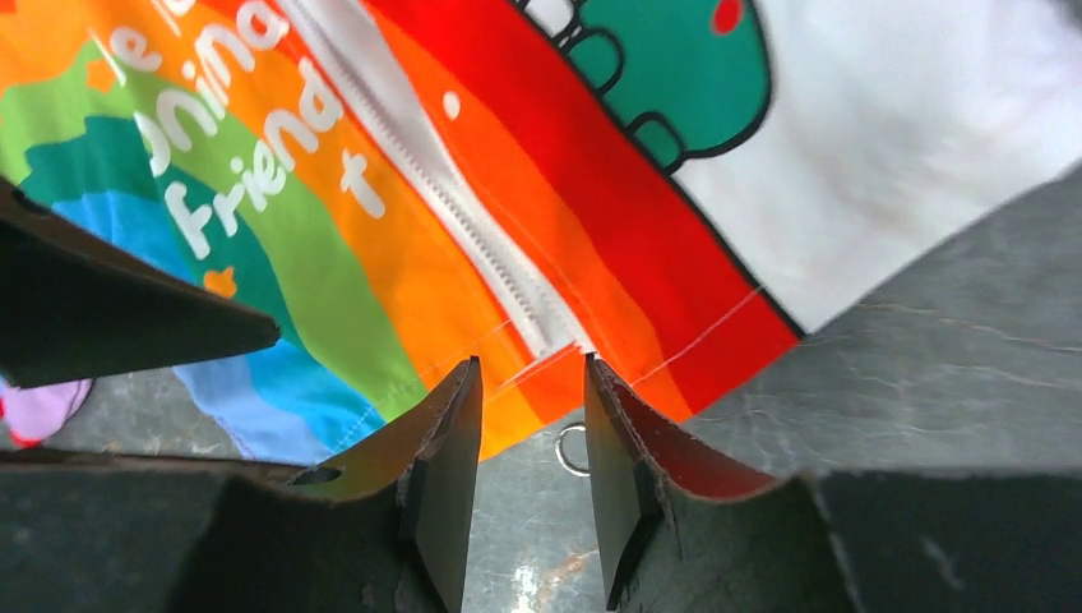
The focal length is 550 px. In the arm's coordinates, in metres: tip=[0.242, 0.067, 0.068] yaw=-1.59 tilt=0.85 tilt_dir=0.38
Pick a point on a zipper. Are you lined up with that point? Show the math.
Zipper: at (340, 32)
Spot straight below the gripper: (593, 338)
Gap right in the picture ≈ -0.102 m
Gap up in the picture ≈ 0.115 m
Picture right, in the arm's axes = (cos(yaw), sin(yaw)) = (cos(-1.59), sin(-1.59)) = (-0.019, -1.000)
Picture up, in the arm's axes = (-sin(yaw), cos(yaw)) = (1.000, -0.019)
Move = gap right × picture right + gap up × picture up = -0.102 × (-0.019, -1.000) + 0.115 × (1.000, -0.019) = (0.117, 0.100) m
New position = tip + move = (0.242, 0.067) + (0.117, 0.100) = (0.359, 0.167) m
Length of the move = √(0.117² + 0.100²) = 0.154 m
Lined up (within 0.02 m)? 0.154 ≥ 0.02, so no
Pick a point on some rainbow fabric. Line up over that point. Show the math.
Rainbow fabric: at (212, 158)
Spot straight below the gripper: (593, 338)
Gap right in the picture ≈ -0.176 m
Gap up in the picture ≈ 0.071 m
Picture right, in the arm's axes = (cos(yaw), sin(yaw)) = (cos(-1.59), sin(-1.59)) = (-0.019, -1.000)
Picture up, in the arm's axes = (-sin(yaw), cos(yaw)) = (1.000, -0.019)
Move = gap right × picture right + gap up × picture up = -0.176 × (-0.019, -1.000) + 0.071 × (1.000, -0.019) = (0.074, 0.175) m
New position = tip + move = (0.242, 0.067) + (0.074, 0.175) = (0.316, 0.242) m
Length of the move = √(0.074² + 0.175²) = 0.190 m
Lined up already (within 0.02 m)? 0.190 ≥ 0.02, so no
